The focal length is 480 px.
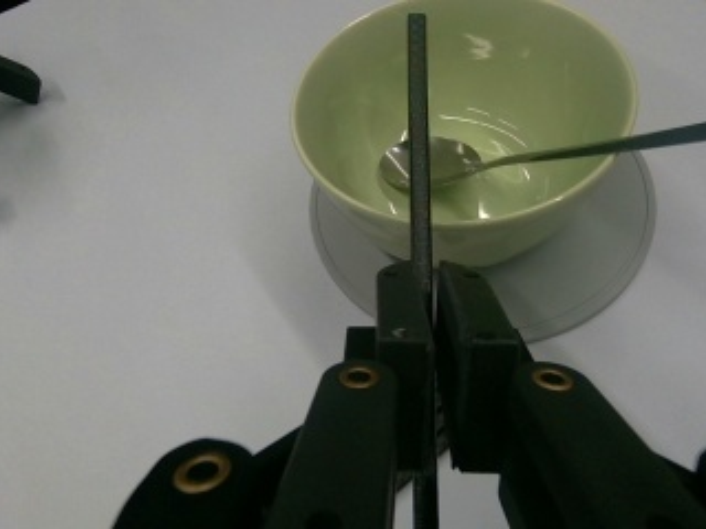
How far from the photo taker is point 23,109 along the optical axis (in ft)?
1.070

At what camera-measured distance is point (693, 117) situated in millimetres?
233

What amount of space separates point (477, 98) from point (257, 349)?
6.03 inches

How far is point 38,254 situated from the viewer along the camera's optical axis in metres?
0.257

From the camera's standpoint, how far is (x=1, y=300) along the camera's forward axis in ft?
0.806

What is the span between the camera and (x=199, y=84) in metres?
0.308

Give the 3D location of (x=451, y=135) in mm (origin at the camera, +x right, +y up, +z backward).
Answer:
(47, 62, -228)

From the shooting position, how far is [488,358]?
0.235 feet

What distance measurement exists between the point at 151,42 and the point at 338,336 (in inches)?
10.51

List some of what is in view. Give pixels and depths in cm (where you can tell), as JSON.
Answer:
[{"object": "pale green bowl", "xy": [530, 76], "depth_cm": 20.4}, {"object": "metal spoon", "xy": [437, 164]}, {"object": "round grey saucer", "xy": [605, 265], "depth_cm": 19.6}, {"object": "thin black stick", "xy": [415, 133], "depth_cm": 12.4}]

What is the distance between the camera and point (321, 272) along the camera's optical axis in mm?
223

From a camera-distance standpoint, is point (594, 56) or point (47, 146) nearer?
point (594, 56)

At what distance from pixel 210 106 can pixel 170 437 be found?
19.4 cm

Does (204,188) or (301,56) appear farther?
(301,56)

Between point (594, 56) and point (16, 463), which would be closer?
point (594, 56)

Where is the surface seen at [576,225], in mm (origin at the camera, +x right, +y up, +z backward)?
(99, 17, -207)

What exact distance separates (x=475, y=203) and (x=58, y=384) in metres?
0.201

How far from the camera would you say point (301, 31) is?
320mm
